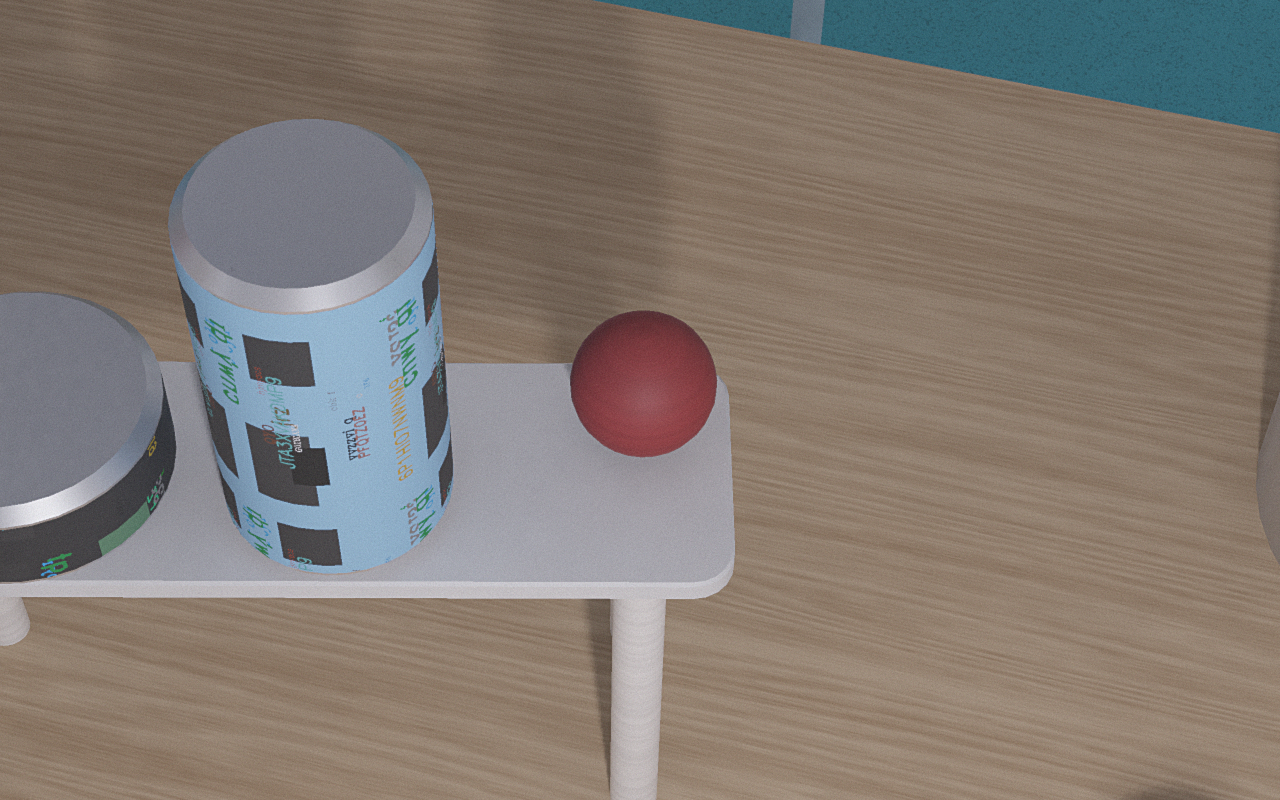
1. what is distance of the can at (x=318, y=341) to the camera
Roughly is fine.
0.56 m
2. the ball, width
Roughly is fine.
0.04 m
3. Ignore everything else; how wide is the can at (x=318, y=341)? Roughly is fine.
0.06 m
